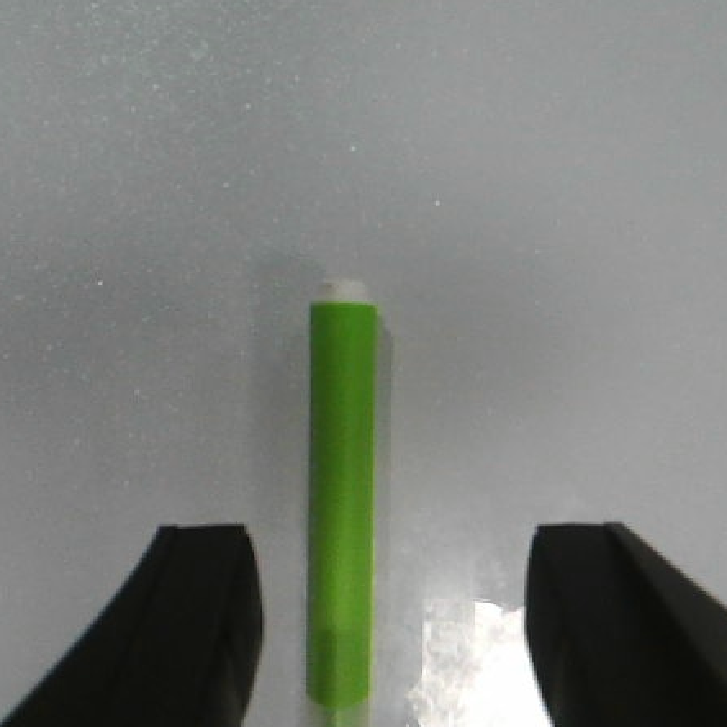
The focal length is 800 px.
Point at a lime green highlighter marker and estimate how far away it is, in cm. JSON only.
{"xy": [341, 521], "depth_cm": 18.7}
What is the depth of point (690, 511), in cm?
20.2
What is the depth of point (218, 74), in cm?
20.1
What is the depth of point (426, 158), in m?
0.202
